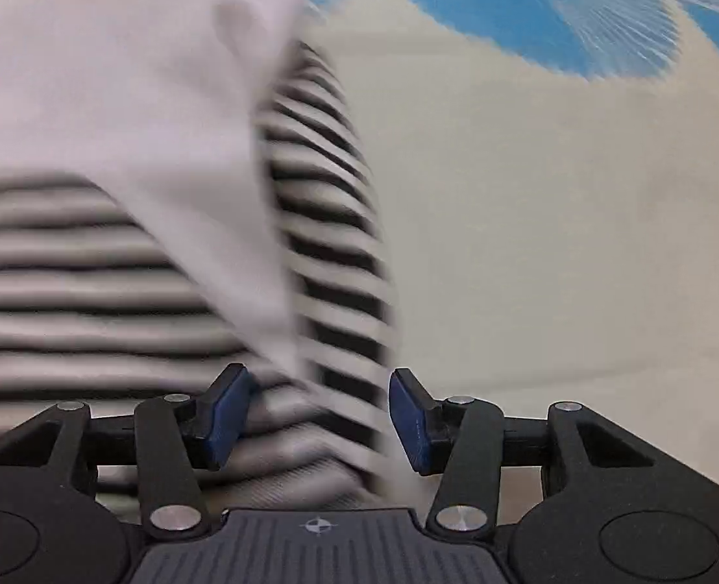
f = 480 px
The garment near (78, 139) and the spot at pixel (537, 80): distance?
Approx. 263 mm

From where the camera is, is the spot at pixel (537, 80) the more distant one compared to the garment near (78, 139)?
Yes

Distance from camera to the spot at pixel (653, 269): does it exceed 99 mm?
Yes

Can you tell how far the spot at pixel (710, 169) is from the camera?
Approx. 251 mm

Is it the spot at pixel (663, 72) or the spot at pixel (178, 176) that's closer to the camera?
The spot at pixel (178, 176)

Say the depth of the spot at pixel (699, 161).
Approx. 253 mm

The spot at pixel (433, 250) — depth?
Approx. 221 mm

